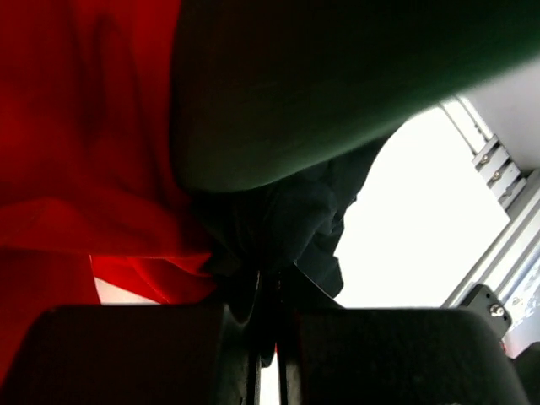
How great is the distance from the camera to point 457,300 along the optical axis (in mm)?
400

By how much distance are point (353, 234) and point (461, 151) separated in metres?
0.193

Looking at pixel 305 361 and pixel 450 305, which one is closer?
pixel 305 361

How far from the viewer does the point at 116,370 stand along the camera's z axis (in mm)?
31

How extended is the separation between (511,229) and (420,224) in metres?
0.147

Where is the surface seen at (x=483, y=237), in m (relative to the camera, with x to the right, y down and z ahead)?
(0.270, 0.042, 0.420)

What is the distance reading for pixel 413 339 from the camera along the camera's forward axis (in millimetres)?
32

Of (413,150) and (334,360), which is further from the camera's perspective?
(413,150)

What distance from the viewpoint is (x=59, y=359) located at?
31 millimetres

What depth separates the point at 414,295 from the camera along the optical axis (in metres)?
0.386

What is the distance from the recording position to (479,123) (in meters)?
0.449

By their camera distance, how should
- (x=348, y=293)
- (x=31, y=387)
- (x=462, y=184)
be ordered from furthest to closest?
(x=462, y=184) > (x=348, y=293) > (x=31, y=387)

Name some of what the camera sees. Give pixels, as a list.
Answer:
- black t-shirt (287,228)

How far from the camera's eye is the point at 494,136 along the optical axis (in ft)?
1.493

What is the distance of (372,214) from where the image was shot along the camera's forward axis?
0.373 m

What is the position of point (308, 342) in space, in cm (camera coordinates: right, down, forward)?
(0.4, 1.4, 3.4)

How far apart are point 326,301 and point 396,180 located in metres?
0.334

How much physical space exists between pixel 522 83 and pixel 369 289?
32.3 centimetres
